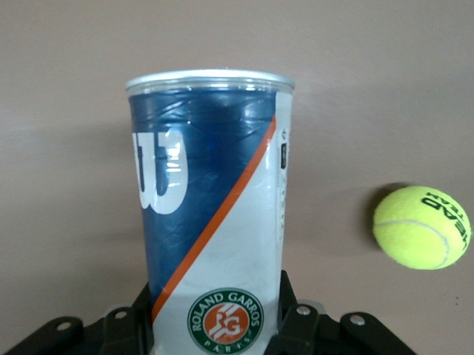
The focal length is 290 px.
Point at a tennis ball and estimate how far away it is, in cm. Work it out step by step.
Location: (422, 227)
Edges: (422, 186), (422, 268)
Apparent size = 268 − 186 = 82 px
Physical size ≈ 6.2 cm
Depth = focal length × physical size ÷ apparent size = 290 × 6.2 ÷ 82 = 21.9 cm
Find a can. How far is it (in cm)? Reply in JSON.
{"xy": [211, 127], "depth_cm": 9.3}
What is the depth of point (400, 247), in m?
0.214
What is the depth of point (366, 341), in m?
0.093
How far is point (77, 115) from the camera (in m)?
0.246
